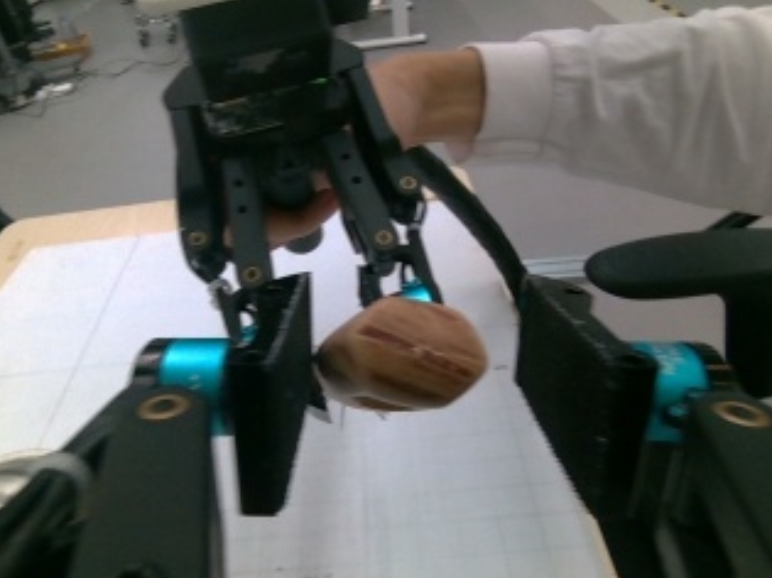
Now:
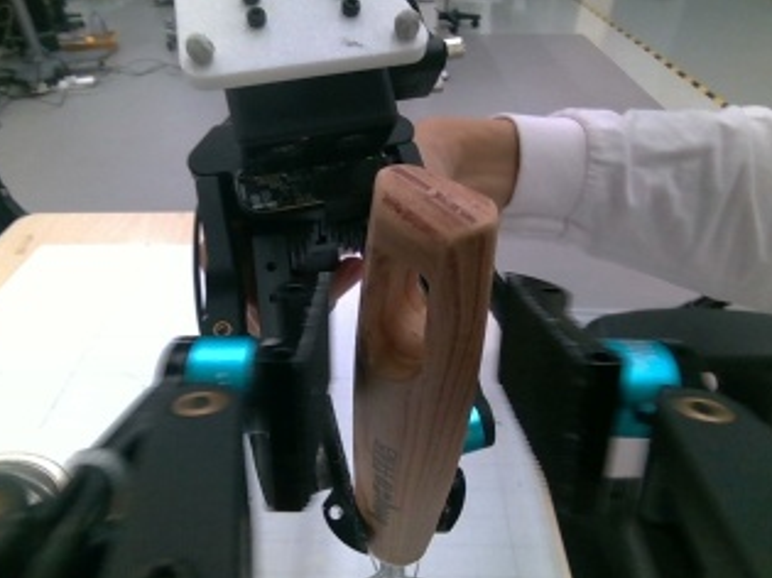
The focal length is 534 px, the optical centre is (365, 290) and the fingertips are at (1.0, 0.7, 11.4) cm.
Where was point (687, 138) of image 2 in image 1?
[654, 45]
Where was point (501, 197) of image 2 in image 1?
[471, 124]
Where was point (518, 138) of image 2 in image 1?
[482, 64]
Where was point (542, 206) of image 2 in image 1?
[514, 129]
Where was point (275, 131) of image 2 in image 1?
[227, 50]
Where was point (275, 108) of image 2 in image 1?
[225, 28]
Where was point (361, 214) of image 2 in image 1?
[319, 132]
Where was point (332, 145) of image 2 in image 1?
[279, 64]
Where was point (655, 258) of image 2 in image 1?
[635, 169]
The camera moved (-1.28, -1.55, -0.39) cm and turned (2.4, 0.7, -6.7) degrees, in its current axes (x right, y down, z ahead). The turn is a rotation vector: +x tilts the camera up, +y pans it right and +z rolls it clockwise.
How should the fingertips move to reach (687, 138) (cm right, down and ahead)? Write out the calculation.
Same point in image 1: (654, 45)
Lens distortion: small
Without the rotation = (654, 45) rotated by (-2.4, -0.7, 6.7) degrees = (666, 107)
Parallax in y = 107 - 138 = -31 px
Pixels from centre = 107 - 290 = -183 px
Depth = (focal length * move down - pixels from centre * move ahead) / parallax = (534 * (-1.55) - (-183) * (-0.39)) / (-31) = (-827.7 - 71.37) / (-31) = -899.07 / (-31) = 29.0 cm
Right of the camera: about 17.7 cm
Down from the camera: about -8.4 cm
Offset = (right, down, depth) - fingertips = (17.7, -8.4, 29.0) - (1.0, 0.7, 11.4) = (16.7, -9.1, 17.6) cm
Is that point where the fingertips would close? no
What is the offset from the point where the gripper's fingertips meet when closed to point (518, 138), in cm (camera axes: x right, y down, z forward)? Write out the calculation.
Same point in image 1: (482, 64)
Lens distortion: small
Without the rotation = (482, 64) rotated by (-2.4, -0.7, 6.7) degrees = (497, 105)
Parallax in y = 105 - 138 = -33 px
Pixels from centre = 105 - 290 = -185 px
Depth = (focal length * move down - pixels from centre * move ahead) / parallax = (534 * (-1.55) - (-185) * (-0.39)) / (-33) = (-827.7 - 72.15) / (-33) = -899.85 / (-33) = 27.3 cm
Right of the camera = (x - centre x) * depth / focal length = (518 - 365) * 27.3 / 534 = 7.8 cm
Down from the camera = (y - centre y) * depth / focal length = (138 - 290) * 27.3 / 534 = -7.8 cm
Offset = (right, down, depth) - fingertips = (7.8, -7.8, 27.3) - (1.0, 0.7, 11.4) = (6.8, -8.5, 15.9) cm
Is that point where the fingertips would close? no
